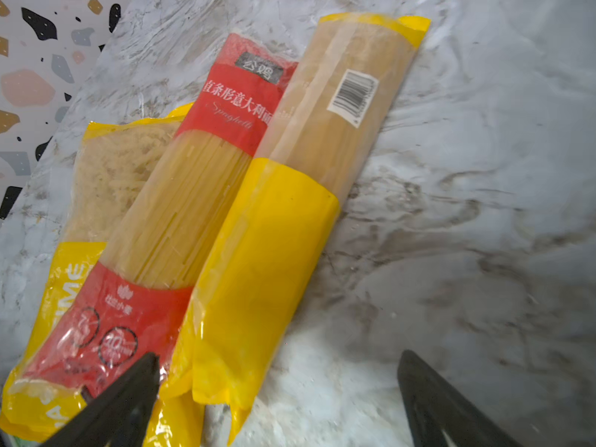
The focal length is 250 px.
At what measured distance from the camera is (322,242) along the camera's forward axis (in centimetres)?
16.8

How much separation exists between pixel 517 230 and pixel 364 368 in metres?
0.119

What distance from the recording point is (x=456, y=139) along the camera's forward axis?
0.182 m

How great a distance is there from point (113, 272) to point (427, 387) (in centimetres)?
17.5

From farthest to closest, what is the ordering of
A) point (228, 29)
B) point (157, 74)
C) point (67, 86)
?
point (67, 86)
point (157, 74)
point (228, 29)

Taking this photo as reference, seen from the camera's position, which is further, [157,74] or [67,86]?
[67,86]

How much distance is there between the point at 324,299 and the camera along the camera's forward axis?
0.178 metres

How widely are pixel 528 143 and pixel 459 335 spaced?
119 mm

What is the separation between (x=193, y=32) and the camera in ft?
1.025

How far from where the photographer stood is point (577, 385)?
13.3 centimetres

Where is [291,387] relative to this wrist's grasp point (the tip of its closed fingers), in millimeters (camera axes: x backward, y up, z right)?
(-75, -53, 3)

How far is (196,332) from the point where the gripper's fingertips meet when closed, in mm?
62

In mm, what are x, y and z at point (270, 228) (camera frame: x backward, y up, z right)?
(-146, -3, -17)

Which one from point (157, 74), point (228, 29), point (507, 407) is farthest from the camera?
point (157, 74)

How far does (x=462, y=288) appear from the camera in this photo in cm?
15.7

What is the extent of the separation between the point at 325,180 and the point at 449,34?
0.516 feet

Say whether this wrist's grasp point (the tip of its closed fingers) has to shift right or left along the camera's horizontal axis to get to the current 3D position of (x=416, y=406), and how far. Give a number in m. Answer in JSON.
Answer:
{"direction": "right", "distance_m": 0.047}

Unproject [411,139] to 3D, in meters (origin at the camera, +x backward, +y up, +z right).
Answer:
(-0.191, 0.058, 0.082)

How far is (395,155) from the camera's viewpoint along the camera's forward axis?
0.191 metres

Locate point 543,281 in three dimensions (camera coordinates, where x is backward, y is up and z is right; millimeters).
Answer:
(-147, -29, 133)

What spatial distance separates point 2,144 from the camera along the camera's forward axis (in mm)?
361

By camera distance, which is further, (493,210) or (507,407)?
(493,210)

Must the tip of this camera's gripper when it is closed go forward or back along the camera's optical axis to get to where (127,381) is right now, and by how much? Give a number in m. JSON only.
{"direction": "back", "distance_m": 0.021}

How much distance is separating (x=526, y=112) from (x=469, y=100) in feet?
0.109

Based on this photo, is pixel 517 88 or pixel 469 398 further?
pixel 517 88

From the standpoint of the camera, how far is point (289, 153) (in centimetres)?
16.0

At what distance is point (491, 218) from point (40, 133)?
2.043 ft
